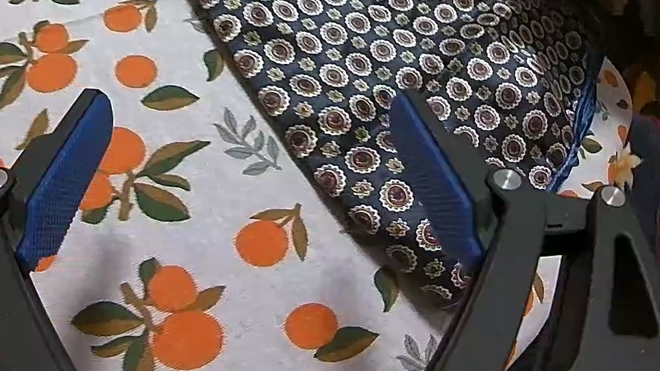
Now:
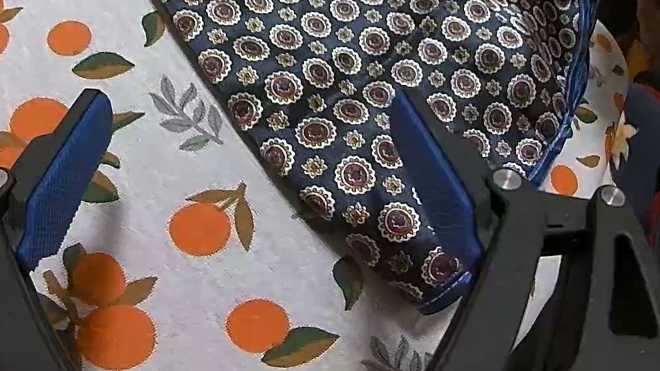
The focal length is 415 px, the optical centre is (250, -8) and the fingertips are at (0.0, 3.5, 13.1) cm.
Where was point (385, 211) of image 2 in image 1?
[422, 225]
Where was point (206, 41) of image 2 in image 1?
[266, 78]
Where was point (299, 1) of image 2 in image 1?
[344, 43]
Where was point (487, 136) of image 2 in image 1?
[504, 163]
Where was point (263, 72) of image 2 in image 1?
[317, 107]
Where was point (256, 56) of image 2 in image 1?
[310, 92]
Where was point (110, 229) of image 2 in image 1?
[182, 244]
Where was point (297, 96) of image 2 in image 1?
[346, 128]
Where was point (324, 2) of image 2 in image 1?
[365, 44]
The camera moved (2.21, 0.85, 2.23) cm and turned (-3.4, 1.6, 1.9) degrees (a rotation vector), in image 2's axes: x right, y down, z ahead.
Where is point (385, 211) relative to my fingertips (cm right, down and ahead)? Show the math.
In image 1: (422, 225)
Lens distortion: too large to triangulate
Depth ≈ 12.6 cm
Right of the camera ≈ 4.8 cm
Down from the camera ≈ 7.7 cm
Offset = (right, down, depth) - fingertips = (4.8, 7.7, 12.6) - (0.0, 3.5, 13.1) = (4.8, 4.2, -0.5) cm
Between the fingers? no
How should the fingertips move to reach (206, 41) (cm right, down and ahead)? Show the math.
In image 1: (266, 78)
Lens distortion: small
Without the rotation = (266, 78) rotated by (3.4, -1.6, -1.9) degrees = (257, 52)
Disparity in x = 257 - 206 = 51 px
Pixels from centre = 257 - 250 = 7 px
Depth = (focal length × move right - pixels from centre × move ahead) / disparity = (415 × 2.21 - 7 × 2.23) / 51 = (917.15 - 15.61) / 51 = 901.54 / 51 = 17.7 cm
Right of the camera = (x - centre x) × depth / focal length = (206 - 250) × 17.7 / 415 = -1.9 cm
Down from the camera = (y - centre y) × depth / focal length = (41 - (-8)) × 17.7 / 415 = 2.1 cm
Offset = (right, down, depth) - fingertips = (-1.9, 2.1, 17.7) - (0.0, 3.5, 13.1) = (-1.9, -1.4, 4.6) cm
Between the fingers? no
